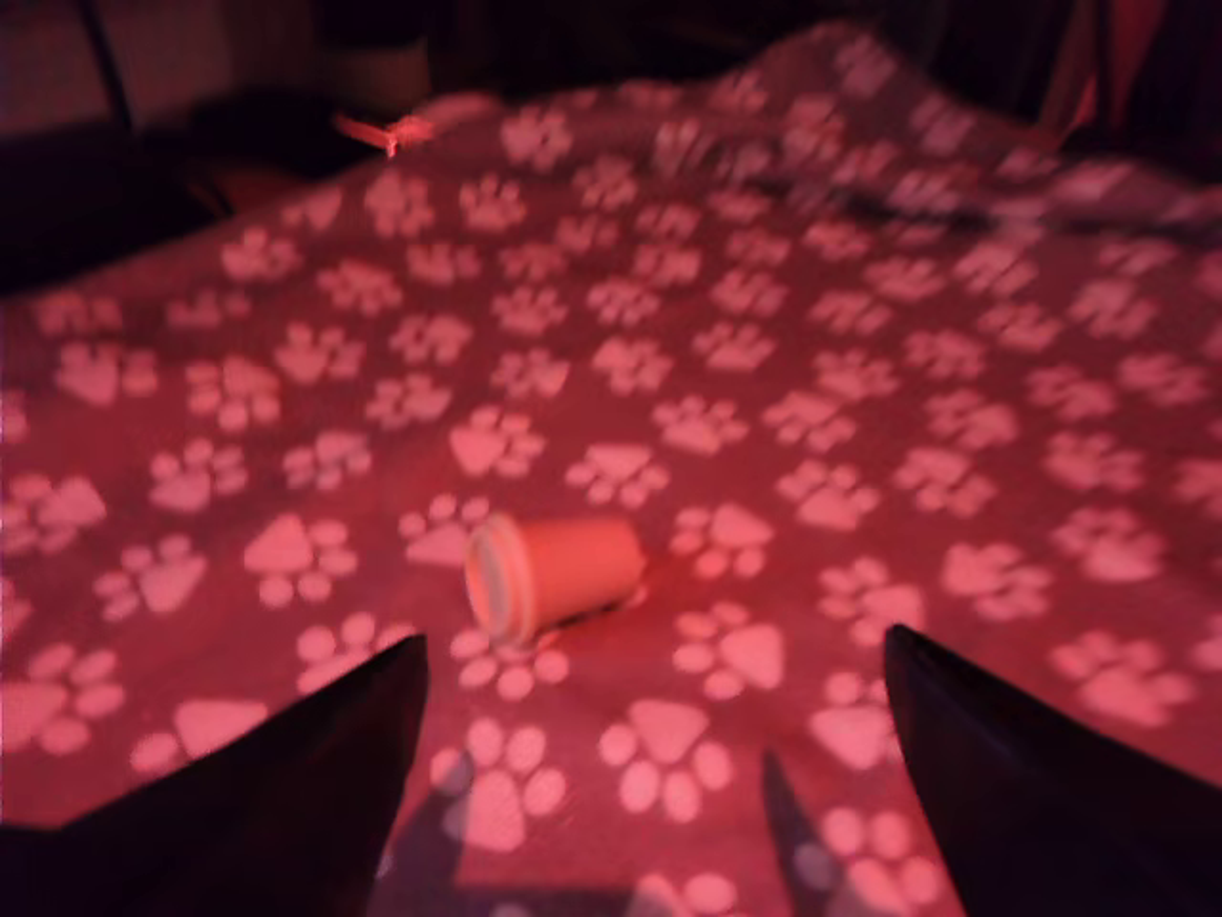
longest extent of the cup at x=537, y=574 (cm) = 4.8
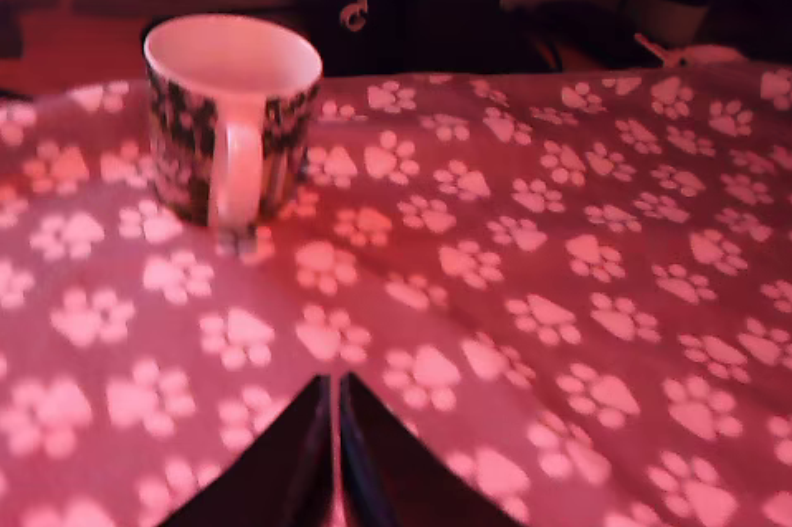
longest extent of the mug at x=215, y=119 (cm) = 10.7
